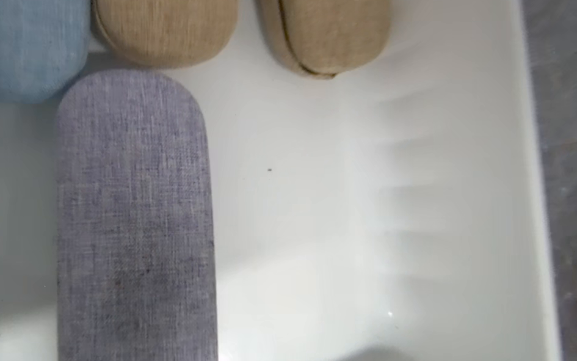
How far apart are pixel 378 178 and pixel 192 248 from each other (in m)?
0.129

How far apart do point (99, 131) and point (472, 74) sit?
0.518 ft

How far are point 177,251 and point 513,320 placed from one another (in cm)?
14.5

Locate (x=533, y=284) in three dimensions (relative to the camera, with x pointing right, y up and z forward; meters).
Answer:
(0.093, -0.039, 0.200)

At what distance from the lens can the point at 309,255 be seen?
0.222 metres

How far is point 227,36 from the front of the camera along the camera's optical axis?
0.170 m

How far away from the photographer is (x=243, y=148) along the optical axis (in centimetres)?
20.4

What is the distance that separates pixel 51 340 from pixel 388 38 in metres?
0.204

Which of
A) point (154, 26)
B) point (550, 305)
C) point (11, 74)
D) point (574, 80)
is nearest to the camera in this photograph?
point (11, 74)

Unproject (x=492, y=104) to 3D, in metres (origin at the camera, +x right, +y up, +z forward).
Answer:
(0.079, 0.030, 0.198)

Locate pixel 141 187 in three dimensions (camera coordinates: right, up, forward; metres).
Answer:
(-0.053, -0.002, 0.141)

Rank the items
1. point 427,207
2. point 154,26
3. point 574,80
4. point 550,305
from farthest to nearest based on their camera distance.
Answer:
point 574,80 > point 427,207 > point 550,305 > point 154,26

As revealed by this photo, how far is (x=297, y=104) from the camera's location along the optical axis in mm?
223

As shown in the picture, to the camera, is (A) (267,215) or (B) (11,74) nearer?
(B) (11,74)

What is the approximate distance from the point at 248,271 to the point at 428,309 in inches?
3.61

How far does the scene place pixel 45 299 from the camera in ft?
0.474

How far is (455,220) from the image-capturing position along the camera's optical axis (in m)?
0.213

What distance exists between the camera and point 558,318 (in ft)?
1.105

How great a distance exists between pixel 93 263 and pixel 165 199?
1.30 inches

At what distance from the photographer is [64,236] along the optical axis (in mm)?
122

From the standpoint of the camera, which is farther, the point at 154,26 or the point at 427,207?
the point at 427,207

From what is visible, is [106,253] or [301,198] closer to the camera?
[106,253]

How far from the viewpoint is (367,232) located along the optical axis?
242 millimetres
